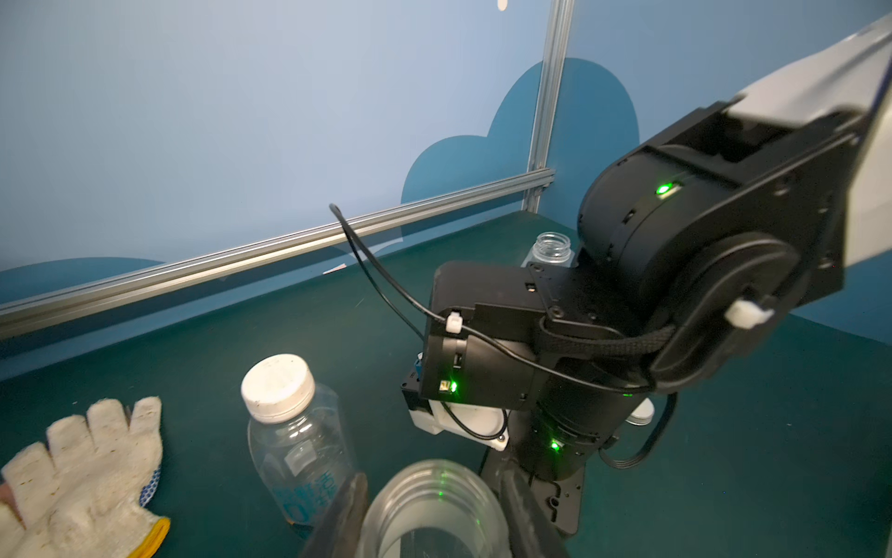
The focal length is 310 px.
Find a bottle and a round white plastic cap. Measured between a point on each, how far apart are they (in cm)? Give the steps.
Bottle: at (298, 442), depth ≈ 18.0 cm
Round white plastic cap: at (277, 384), depth ≈ 17.6 cm
Offset in the image plane ≈ 3.4 cm
Depth offset = 18.0 − 17.6 = 0.4 cm
Straight-line distance = √(offset in the image plane² + depth offset²) = √(3.4² + 0.4²) = 3.4 cm
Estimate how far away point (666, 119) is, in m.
0.569
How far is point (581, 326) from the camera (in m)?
0.129
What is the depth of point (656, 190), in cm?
12.5
